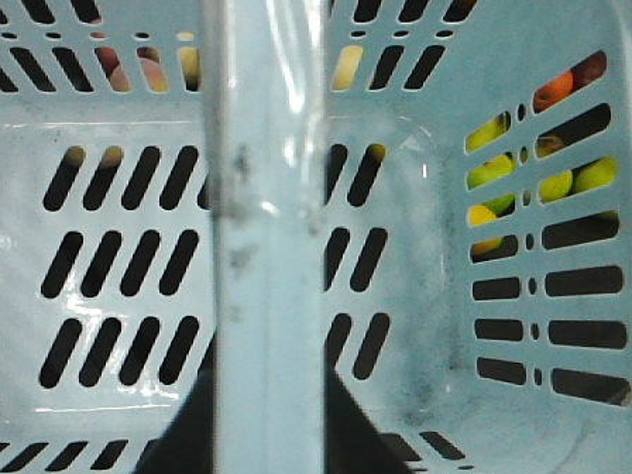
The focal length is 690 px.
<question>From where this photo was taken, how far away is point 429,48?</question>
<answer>29.1 centimeters.</answer>
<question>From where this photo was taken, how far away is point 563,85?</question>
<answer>25.7 centimeters.</answer>
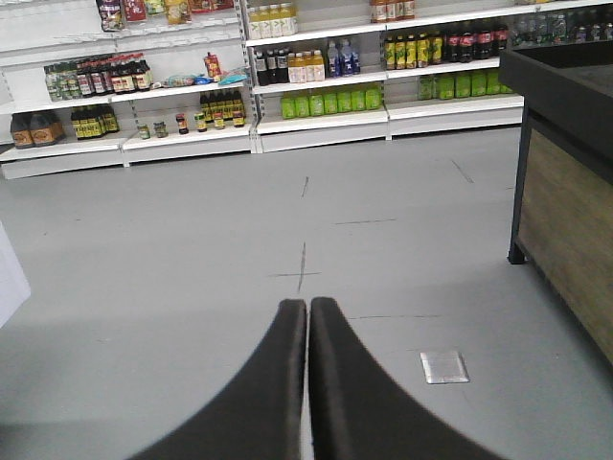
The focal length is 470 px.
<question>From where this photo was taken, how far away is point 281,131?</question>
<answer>326.2 centimeters.</answer>
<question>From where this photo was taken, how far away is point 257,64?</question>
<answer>323.3 centimeters.</answer>
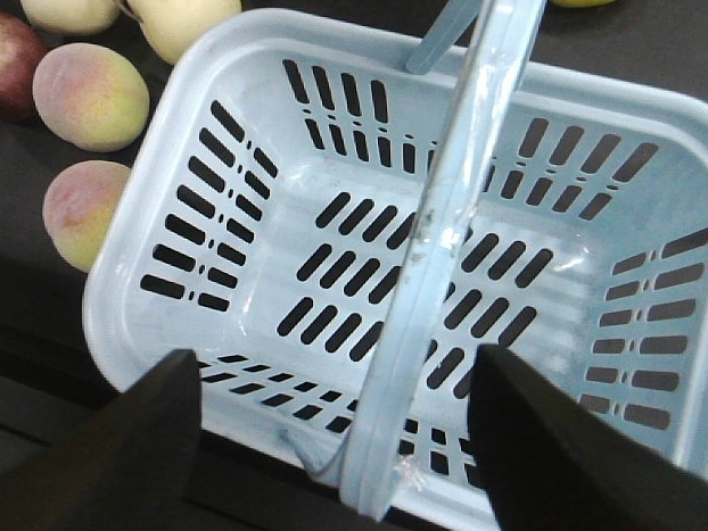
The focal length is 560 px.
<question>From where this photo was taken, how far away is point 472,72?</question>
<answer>15.1 centimeters.</answer>
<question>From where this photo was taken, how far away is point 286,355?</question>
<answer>39.6 centimeters.</answer>
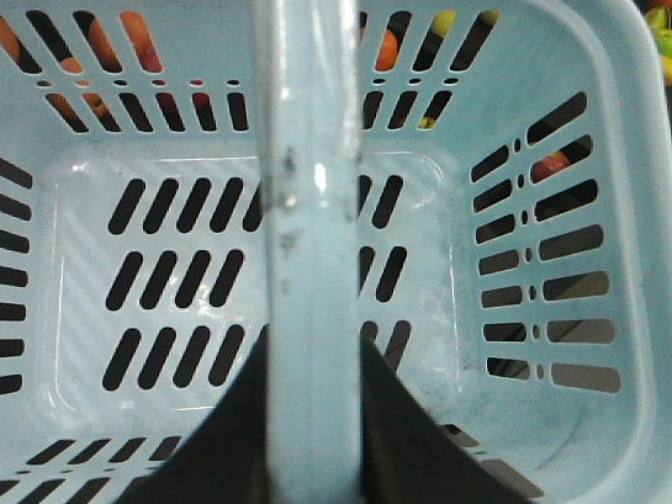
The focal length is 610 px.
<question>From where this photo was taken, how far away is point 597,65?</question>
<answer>21.8 centimeters.</answer>
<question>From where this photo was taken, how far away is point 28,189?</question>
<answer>31.1 centimeters.</answer>
